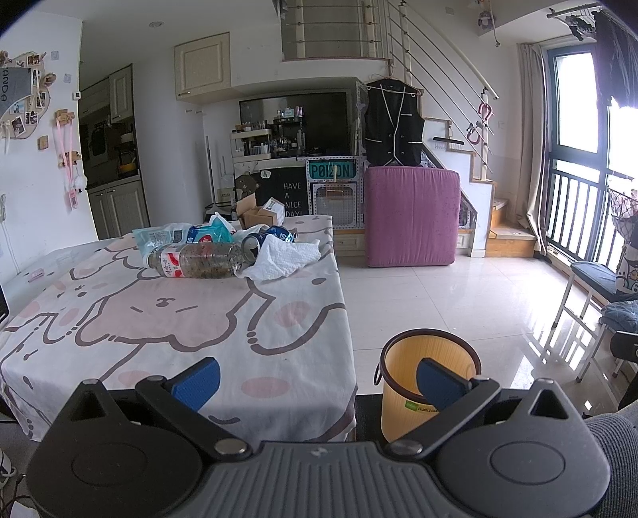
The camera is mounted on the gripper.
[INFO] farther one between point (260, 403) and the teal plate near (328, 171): The teal plate near (328, 171)
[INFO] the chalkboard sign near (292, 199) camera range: 2277 mm
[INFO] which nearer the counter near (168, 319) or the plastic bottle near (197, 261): The counter
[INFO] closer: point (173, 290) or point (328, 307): Point (328, 307)
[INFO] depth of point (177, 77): 1673 mm
